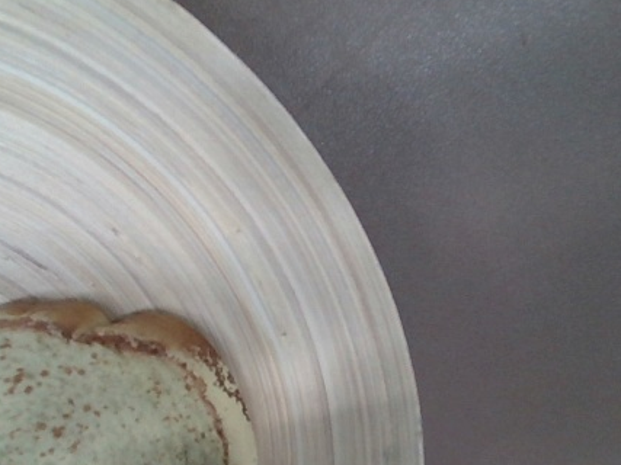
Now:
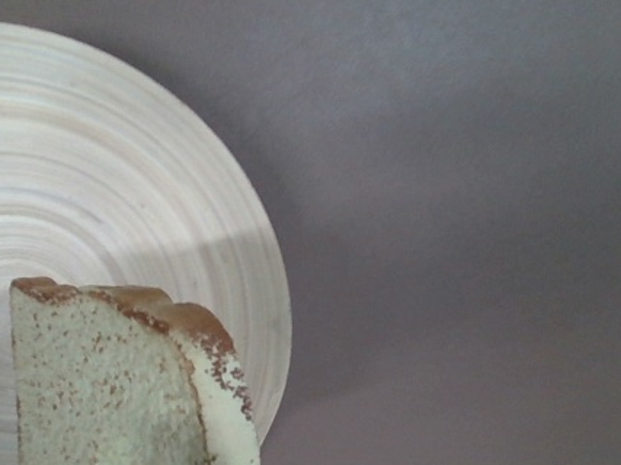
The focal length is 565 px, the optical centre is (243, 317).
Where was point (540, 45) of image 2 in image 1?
out of view
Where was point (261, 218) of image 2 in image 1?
[353, 245]
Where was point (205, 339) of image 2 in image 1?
moved
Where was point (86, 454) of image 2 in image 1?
moved
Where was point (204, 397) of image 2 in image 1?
moved
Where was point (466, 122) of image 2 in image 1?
out of view
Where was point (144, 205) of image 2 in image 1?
[119, 230]
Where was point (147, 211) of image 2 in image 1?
[125, 241]
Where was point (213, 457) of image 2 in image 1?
moved
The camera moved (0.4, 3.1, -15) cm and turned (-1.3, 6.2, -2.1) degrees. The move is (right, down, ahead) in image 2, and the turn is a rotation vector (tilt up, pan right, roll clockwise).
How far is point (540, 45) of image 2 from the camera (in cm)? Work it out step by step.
Match in image 1: out of view, so can't triangulate
Estimated depth ≈ 32.7 cm
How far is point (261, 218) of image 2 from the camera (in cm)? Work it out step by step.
Match in image 1: (353, 245)
Lens distortion: small
Without the rotation = (353, 245) rotated by (1.3, -6.2, 2.1) degrees = (294, 236)
Parallax in x = 294 - 261 = 33 px
Pixels from centre = 294 - 243 = 51 px
Depth = (focal length * move right - pixels from centre * move ahead) / parallax = (565 * 0.4 - 51 * (-15)) / 33 = (226 - (-765)) / 33 = 991 / 33 = 30.0 cm
